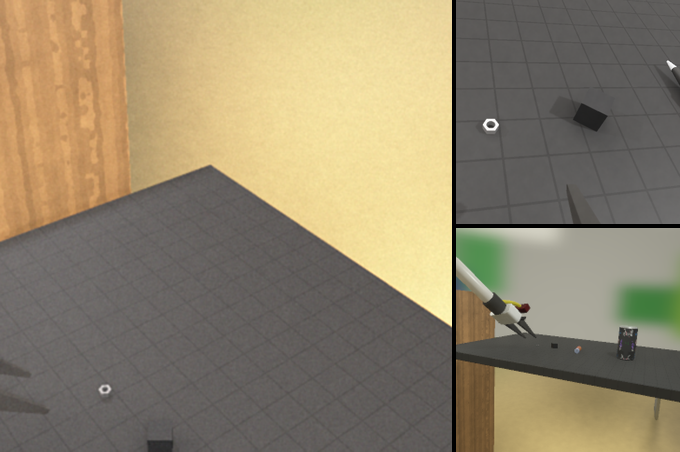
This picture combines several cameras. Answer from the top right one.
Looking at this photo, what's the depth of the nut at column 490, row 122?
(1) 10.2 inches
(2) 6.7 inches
2
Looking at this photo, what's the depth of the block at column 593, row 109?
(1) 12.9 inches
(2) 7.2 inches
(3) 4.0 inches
2
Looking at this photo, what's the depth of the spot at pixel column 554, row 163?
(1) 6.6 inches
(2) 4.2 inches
1
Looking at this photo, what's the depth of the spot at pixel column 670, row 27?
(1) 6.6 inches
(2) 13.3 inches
2
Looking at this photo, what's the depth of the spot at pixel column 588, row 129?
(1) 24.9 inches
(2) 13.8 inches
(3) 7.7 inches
3
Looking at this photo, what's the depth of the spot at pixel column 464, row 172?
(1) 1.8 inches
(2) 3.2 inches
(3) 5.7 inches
3
